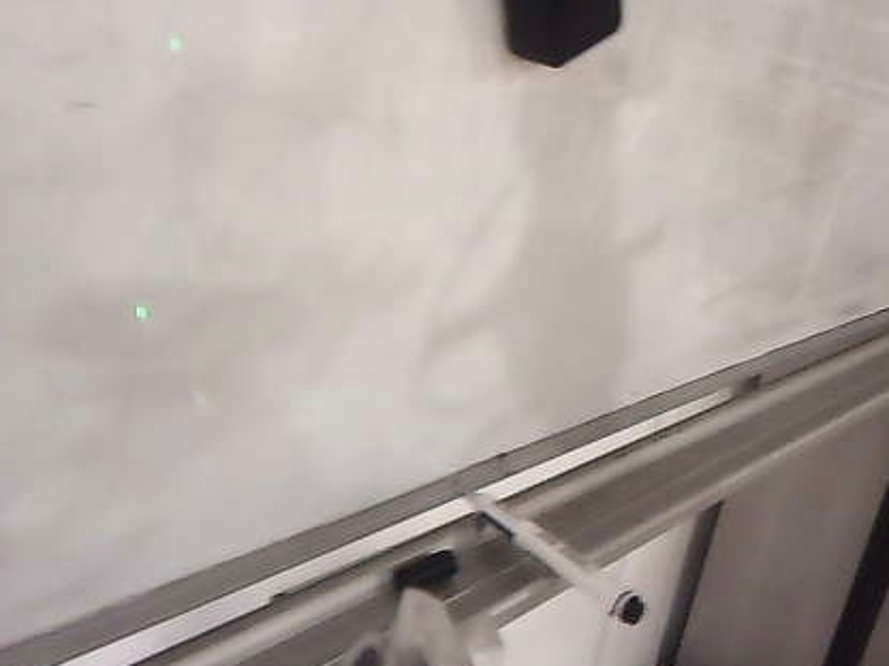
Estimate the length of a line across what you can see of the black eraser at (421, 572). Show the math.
Real span ≈ 3.6 cm
Endpoints: (393, 582), (456, 561)
Span in pixels = √((456 - 393)² + (582 - 561)²) = 66 px
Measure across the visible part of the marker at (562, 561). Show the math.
Real span ≈ 11.5 cm
Endpoints: (468, 496), (640, 616)
Span in pixels = √((640 - 468)² + (616 - 496)²) = 210 px
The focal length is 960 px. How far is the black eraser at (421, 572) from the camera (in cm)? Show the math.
Distance = focal length × real span / span in pixels = 960 × 3.6 / 66 = 52.4 cm
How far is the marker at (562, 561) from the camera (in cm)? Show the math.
Distance = focal length × real span / span in pixels = 960 × 11.5 / 210 = 52.6 cm
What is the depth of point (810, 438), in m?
0.724
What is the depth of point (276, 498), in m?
0.450
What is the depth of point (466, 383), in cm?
51.8
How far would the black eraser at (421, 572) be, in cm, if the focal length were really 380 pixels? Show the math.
Distance = focal length × real span / span in pixels = 380 × 3.6 / 66 = 20.7 cm
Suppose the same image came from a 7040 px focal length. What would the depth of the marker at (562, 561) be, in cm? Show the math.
Distance = focal length × real span / span in pixels = 7040 × 11.5 / 210 = 385.5 cm
